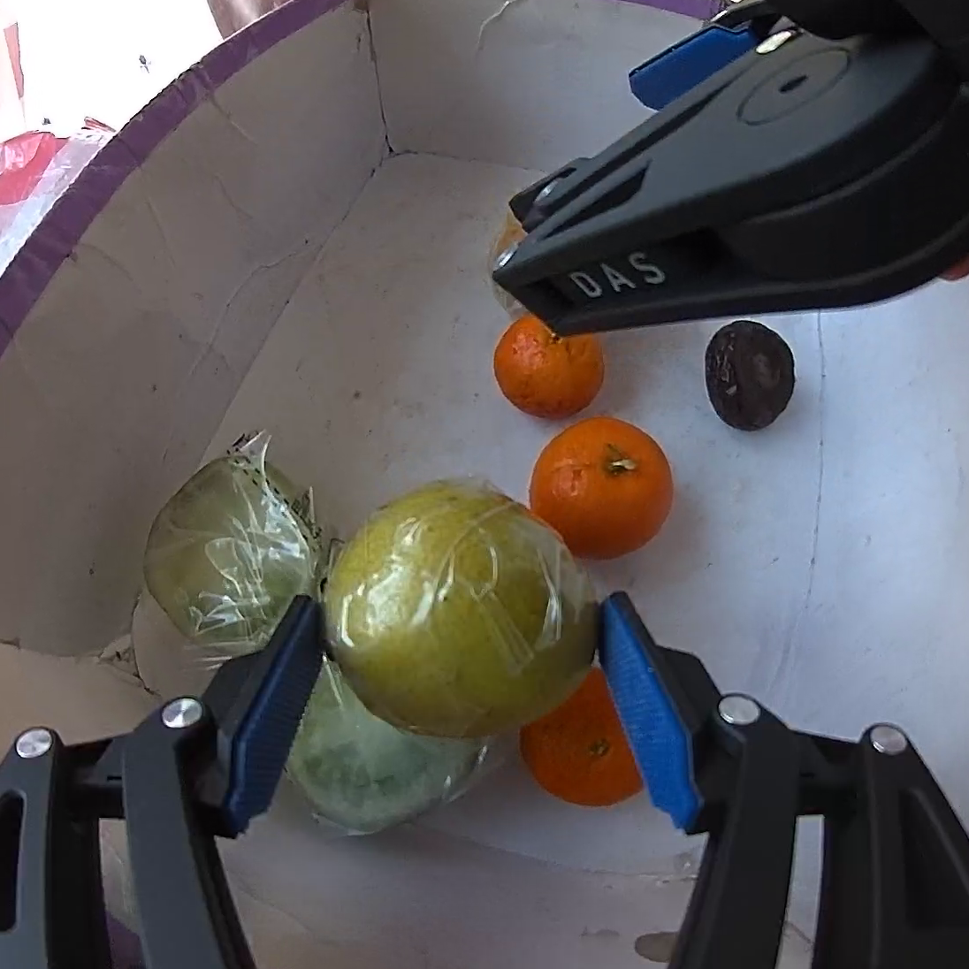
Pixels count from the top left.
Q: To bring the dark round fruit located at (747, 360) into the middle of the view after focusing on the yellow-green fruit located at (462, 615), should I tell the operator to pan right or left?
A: Right
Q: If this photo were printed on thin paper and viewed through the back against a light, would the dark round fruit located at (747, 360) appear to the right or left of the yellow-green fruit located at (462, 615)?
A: Left
